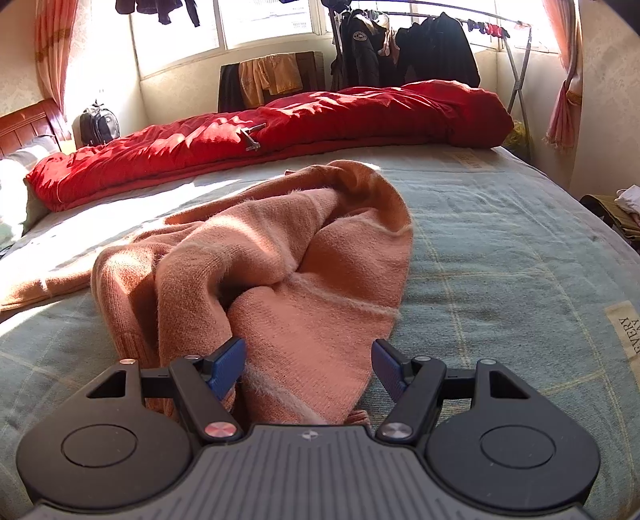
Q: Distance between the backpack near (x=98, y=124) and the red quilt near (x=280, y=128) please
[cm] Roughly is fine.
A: 150 cm
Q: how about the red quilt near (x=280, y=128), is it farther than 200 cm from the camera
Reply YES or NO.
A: NO
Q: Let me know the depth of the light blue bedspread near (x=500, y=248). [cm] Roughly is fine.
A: 33 cm
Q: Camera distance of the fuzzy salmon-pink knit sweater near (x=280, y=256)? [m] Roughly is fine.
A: 0.26 m
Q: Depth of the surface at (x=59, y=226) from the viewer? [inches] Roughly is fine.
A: 27 in
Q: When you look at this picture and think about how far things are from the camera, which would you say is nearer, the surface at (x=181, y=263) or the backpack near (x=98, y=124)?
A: The surface at (x=181, y=263)
